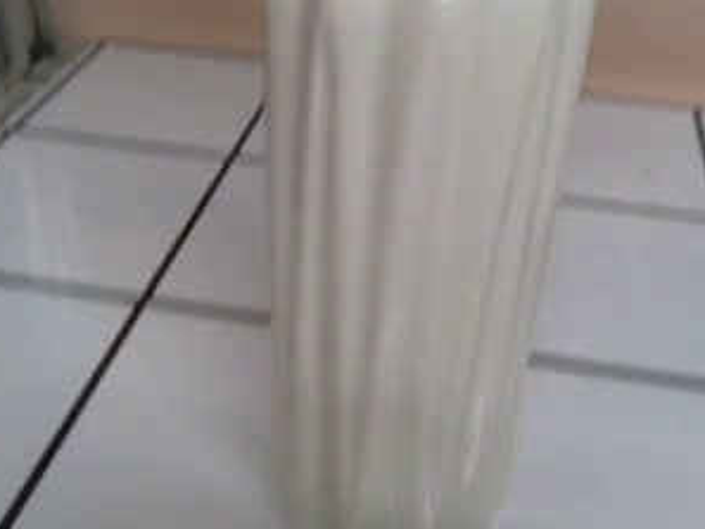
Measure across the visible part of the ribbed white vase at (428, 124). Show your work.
Real size ≈ 5.4 cm
Opposite edges: (266, 114), (569, 133)
Size in the image = sqrt((569 - 266)^2 + (133 - 114)^2) = 304 px
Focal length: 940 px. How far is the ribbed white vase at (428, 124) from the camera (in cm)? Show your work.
Distance = focal length * real size / size in the image = 940 * 5.4 / 304 = 16.7 cm
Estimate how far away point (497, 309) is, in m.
0.185
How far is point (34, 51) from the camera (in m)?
0.523
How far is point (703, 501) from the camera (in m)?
0.251
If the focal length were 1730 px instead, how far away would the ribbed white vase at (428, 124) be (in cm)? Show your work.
Distance = focal length * real size / size in the image = 1730 * 5.4 / 304 = 30.7 cm
